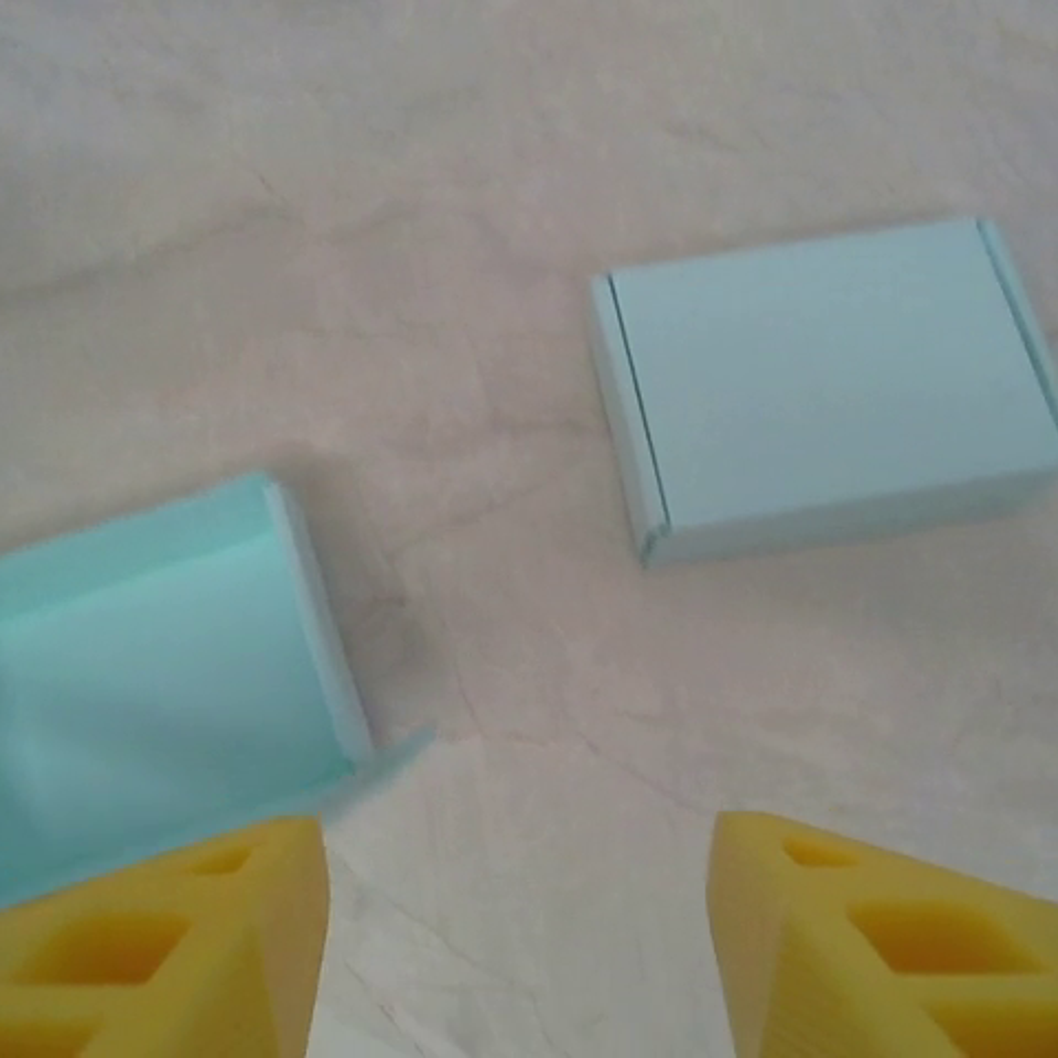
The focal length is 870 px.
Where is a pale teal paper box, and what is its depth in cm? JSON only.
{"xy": [851, 386], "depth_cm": 30.5}
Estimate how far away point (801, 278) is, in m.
0.317
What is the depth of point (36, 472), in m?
0.347
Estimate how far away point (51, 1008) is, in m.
0.058
